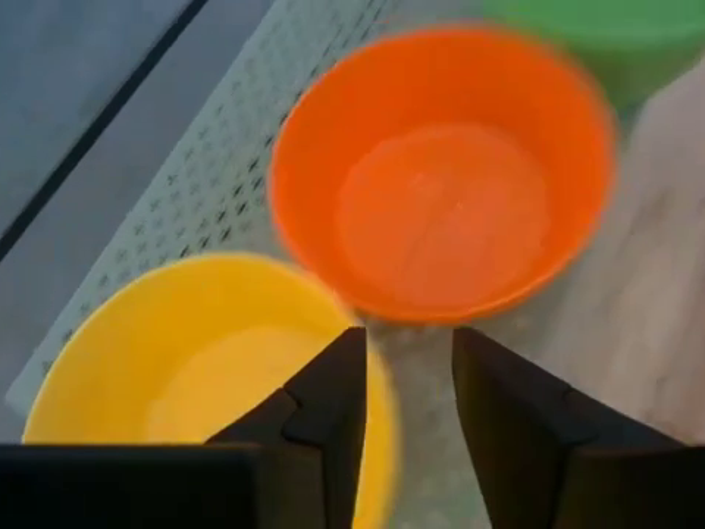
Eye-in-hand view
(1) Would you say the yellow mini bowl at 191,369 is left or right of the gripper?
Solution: My answer: left.
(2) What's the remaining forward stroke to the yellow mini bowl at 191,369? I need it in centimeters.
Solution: I'd say 6.9 cm.
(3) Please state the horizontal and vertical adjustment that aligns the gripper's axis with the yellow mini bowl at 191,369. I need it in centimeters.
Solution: Go 8.2 cm left and 4.8 cm down.
